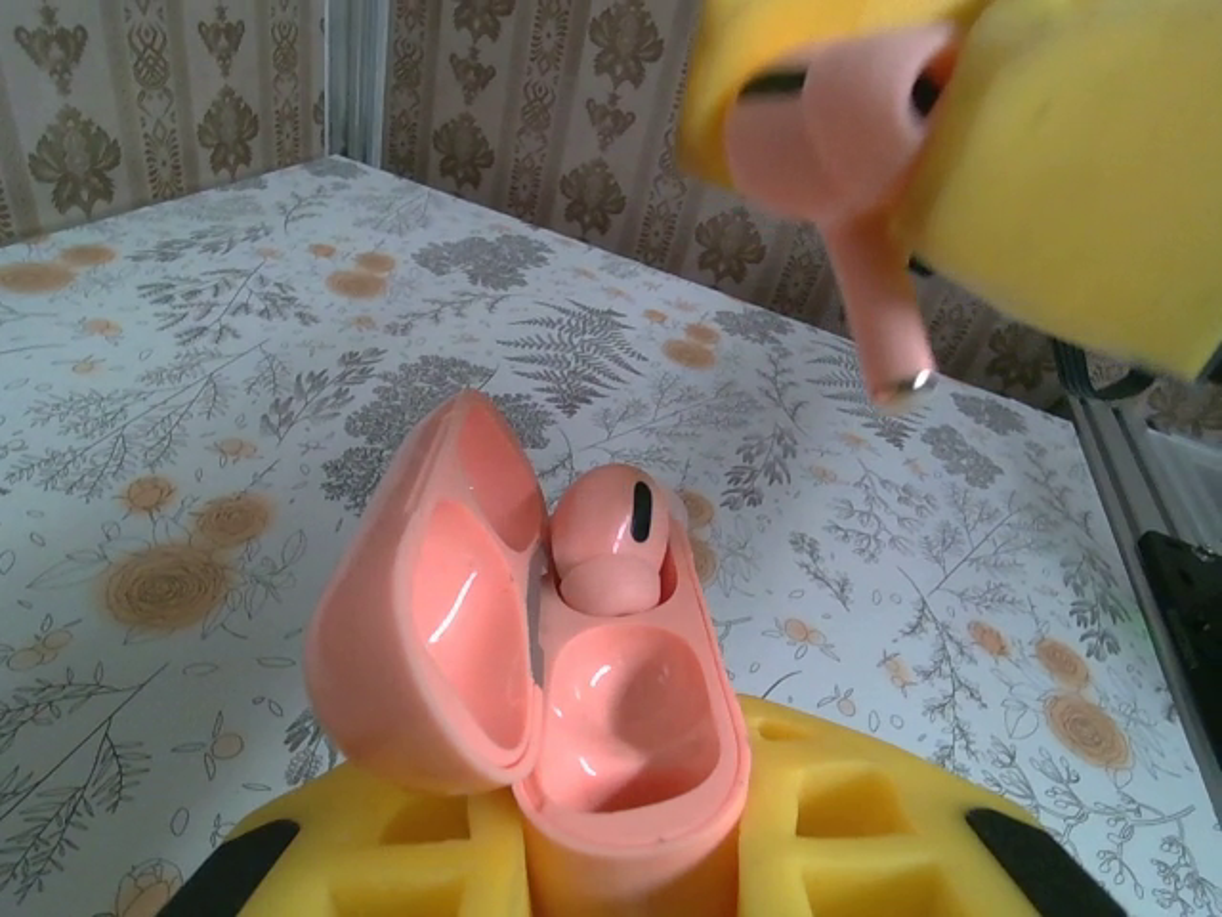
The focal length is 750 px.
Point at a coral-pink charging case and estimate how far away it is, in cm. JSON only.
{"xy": [499, 663], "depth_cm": 6.7}
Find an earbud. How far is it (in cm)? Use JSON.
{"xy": [613, 516], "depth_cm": 8.9}
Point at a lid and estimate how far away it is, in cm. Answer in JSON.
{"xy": [422, 640], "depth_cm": 5.4}
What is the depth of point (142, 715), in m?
0.245
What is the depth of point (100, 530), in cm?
30.0
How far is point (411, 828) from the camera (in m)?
0.066
